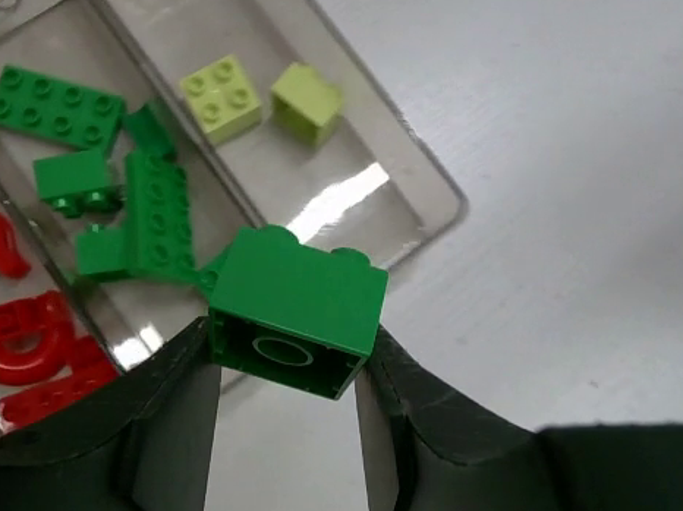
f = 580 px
**Does the left half of the photo contain more or less of the green brick at pixel column 76, row 182 than the right half?
a) less
b) more**
b

**Suppose a fan blew on the green brick at pixel column 76, row 182 from the side that faces away from the centre of the picture. Which way would it get pushed, right or left?
a) right
b) left**
a

**If the image is revealed gradually from the bottom up, which of the small green lego at pixel column 223, row 101 or the green brick at pixel column 76, row 182 appears first?
a) the small green lego
b) the green brick**
b

